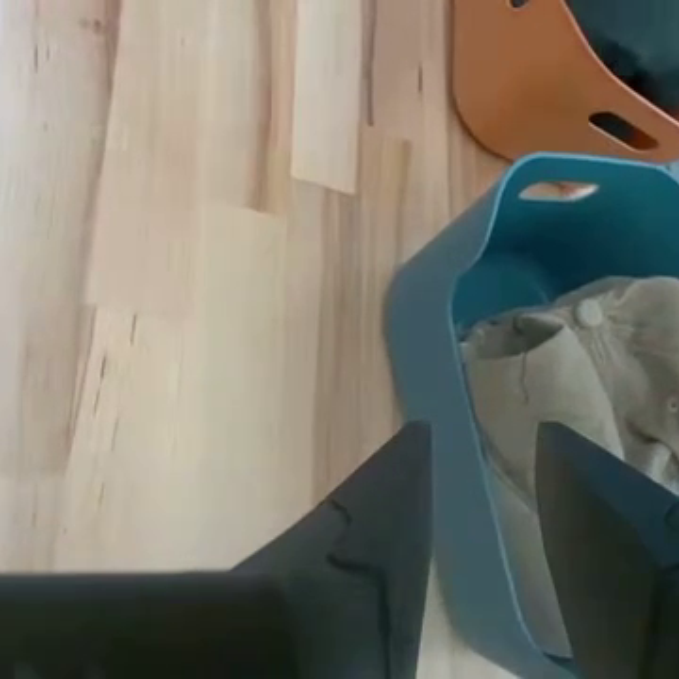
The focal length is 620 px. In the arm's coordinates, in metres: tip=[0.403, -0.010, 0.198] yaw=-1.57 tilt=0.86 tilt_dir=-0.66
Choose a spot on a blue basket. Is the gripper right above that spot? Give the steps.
Blue basket: at (421, 323)
Where the gripper would land: (183, 492)
Offset right in the picture ≈ 0.097 m
Offset up in the picture ≈ 0.086 m
Picture right, in the arm's axes = (cos(yaw), sin(yaw)) = (cos(-1.57), sin(-1.57)) = (0.001, -1.000)
Picture up, in the arm's axes = (-sin(yaw), cos(yaw)) = (1.000, 0.001)
Move = offset right × picture right + offset up × picture up = 0.097 × (0.001, -1.000) + 0.086 × (1.000, 0.001) = (0.086, -0.097) m
Target = tip + move = (0.403, -0.010) + (0.086, -0.097) = (0.489, -0.107) m
Length of the move = √(0.086² + (-0.097)²) = 0.130 m
Lined up (within 0.02 m)? 0.130 ≥ 0.02, so no
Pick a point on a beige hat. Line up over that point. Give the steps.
Beige hat: at (627, 359)
Where the gripper would land: (183, 492)
Offset right in the picture ≈ 0.201 m
Offset up in the picture ≈ 0.074 m
Picture right, in the arm's axes = (cos(yaw), sin(yaw)) = (cos(-1.57), sin(-1.57)) = (0.001, -1.000)
Picture up, in the arm's axes = (-sin(yaw), cos(yaw)) = (1.000, 0.001)
Move = offset right × picture right + offset up × picture up = 0.201 × (0.001, -1.000) + 0.074 × (1.000, 0.001) = (0.074, -0.201) m
Target = tip + move = (0.403, -0.010) + (0.074, -0.201) = (0.477, -0.211) m
Length of the move = √(0.074² + (-0.201)²) = 0.214 m
Lined up before the move (within 0.02 m)? 0.214 ≥ 0.02, so no
